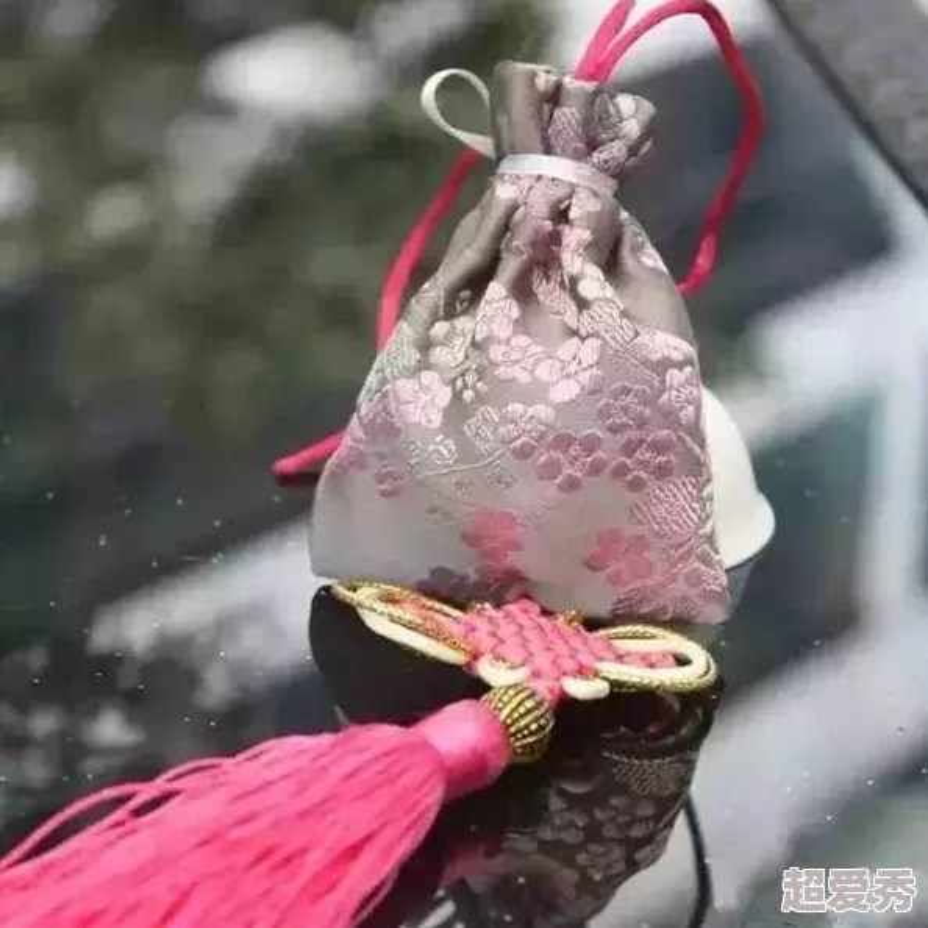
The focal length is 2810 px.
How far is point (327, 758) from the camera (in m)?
0.488
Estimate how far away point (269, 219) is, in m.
0.685
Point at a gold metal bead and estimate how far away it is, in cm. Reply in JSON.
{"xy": [522, 720], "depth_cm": 50.1}
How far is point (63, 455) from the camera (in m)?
0.598
